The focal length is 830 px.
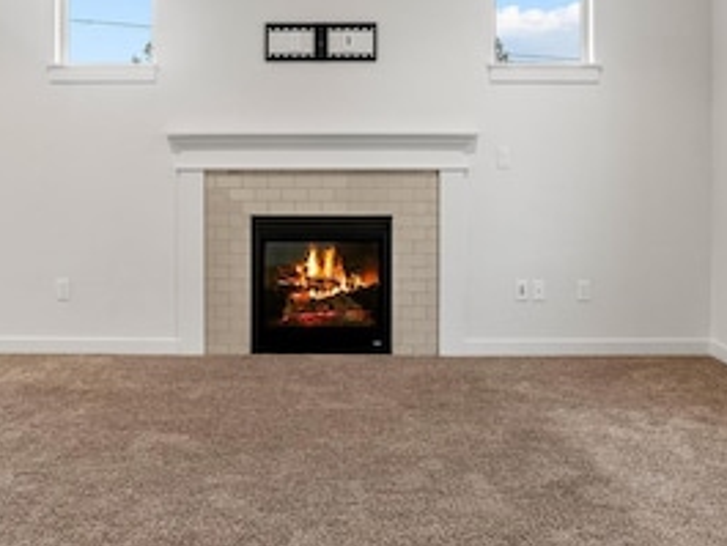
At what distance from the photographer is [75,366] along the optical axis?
15.4ft

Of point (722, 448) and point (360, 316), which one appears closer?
point (722, 448)

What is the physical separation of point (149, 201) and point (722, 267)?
11.1 feet

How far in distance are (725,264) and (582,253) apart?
2.58 ft

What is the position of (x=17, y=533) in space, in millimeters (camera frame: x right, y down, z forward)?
(-1037, 767, 2559)

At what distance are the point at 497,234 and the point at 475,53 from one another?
1087mm

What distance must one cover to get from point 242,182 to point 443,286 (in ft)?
4.42

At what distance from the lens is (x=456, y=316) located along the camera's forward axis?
5008mm

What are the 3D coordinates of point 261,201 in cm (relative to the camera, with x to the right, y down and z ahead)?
(-61, -44, 494)

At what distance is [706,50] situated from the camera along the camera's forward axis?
191 inches

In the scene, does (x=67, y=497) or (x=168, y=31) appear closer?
(x=67, y=497)

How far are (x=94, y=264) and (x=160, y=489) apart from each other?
2353mm

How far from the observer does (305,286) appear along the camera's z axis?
16.7 ft

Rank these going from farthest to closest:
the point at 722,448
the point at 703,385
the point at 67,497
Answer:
the point at 703,385 → the point at 722,448 → the point at 67,497

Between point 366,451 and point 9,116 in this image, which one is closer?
point 366,451

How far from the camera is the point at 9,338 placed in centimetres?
499

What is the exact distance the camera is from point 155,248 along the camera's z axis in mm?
4940

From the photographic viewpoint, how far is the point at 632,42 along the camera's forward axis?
4.83 m

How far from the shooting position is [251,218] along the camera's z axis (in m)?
4.95

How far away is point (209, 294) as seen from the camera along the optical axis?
498cm

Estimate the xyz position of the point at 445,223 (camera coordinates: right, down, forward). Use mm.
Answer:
(485, -311, 4936)

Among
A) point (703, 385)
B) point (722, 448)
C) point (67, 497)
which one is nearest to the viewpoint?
point (67, 497)

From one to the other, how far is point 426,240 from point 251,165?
1.14 meters
